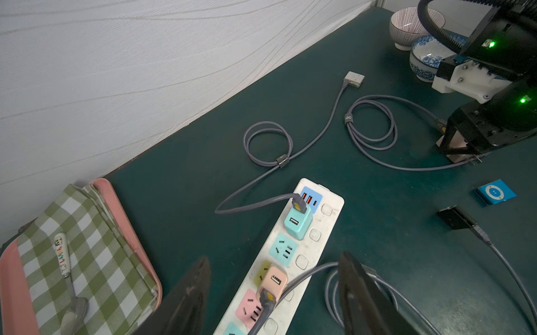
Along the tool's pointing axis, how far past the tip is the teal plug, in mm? 128 mm.
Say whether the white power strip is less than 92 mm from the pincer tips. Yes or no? No.
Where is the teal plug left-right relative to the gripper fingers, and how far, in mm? 43 mm to the right.
